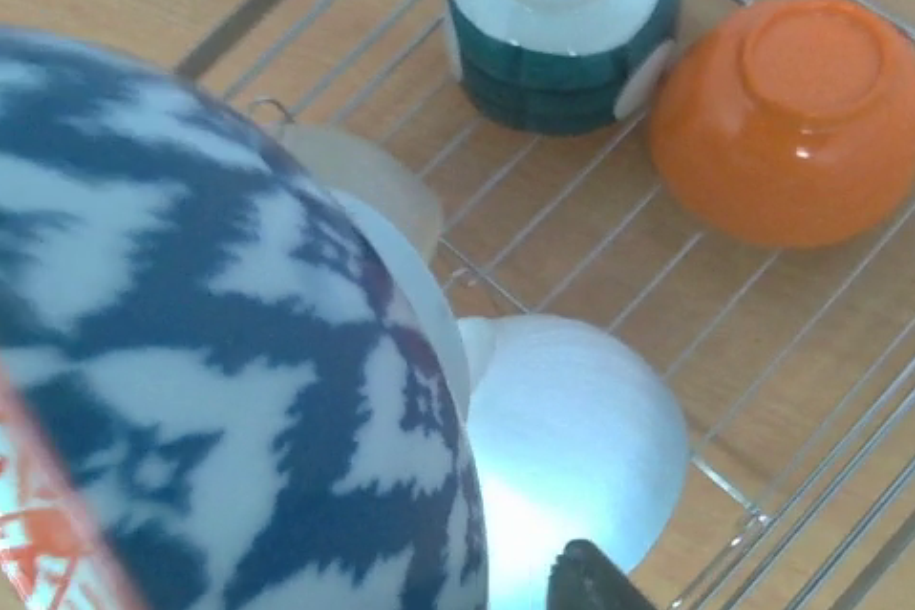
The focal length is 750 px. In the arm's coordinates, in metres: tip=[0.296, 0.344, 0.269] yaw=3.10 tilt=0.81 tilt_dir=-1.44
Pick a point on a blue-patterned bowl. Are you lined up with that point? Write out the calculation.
Blue-patterned bowl: at (151, 295)
Where the gripper would land if it went straight down: (437, 580)
Error right in the image ~ -0.007 m
Error up in the image ~ 0.017 m
Image right, in the arm's axes = (cos(yaw), sin(yaw)) = (cos(3.10), sin(3.10)) = (-0.999, 0.042)
Image up, in the arm's axes = (-sin(yaw), cos(yaw)) = (-0.042, -0.999)
Move = error right * image right + error up * image up = -0.007 * (-0.999, 0.042) + 0.017 * (-0.042, -0.999) = (0.006, -0.017) m
Target = tip + move = (0.296, 0.344) + (0.006, -0.017) = (0.302, 0.327) m
Length of the move = sqrt(0.006**2 + (-0.017)**2) = 0.018 m
Lined up (within 0.02 m)? 0.018 < 0.02, so yes
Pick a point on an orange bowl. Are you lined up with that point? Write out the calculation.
Orange bowl: at (791, 119)
Where the gripper would land if it went straight down: (437, 580)
Error right in the image ~ 0.108 m
Error up in the image ~ 0.169 m
Image right, in the arm's axes = (cos(yaw), sin(yaw)) = (cos(3.10), sin(3.10)) = (-0.999, 0.042)
Image up, in the arm's axes = (-sin(yaw), cos(yaw)) = (-0.042, -0.999)
Move = error right * image right + error up * image up = 0.108 * (-0.999, 0.042) + 0.169 * (-0.042, -0.999) = (-0.115, -0.164) m
Target = tip + move = (0.296, 0.344) + (-0.115, -0.164) = (0.181, 0.180) m
Length of the move = sqrt((-0.115)**2 + (-0.164)**2) = 0.200 m
Lined up (within 0.02 m)? 0.200 >= 0.02, so no
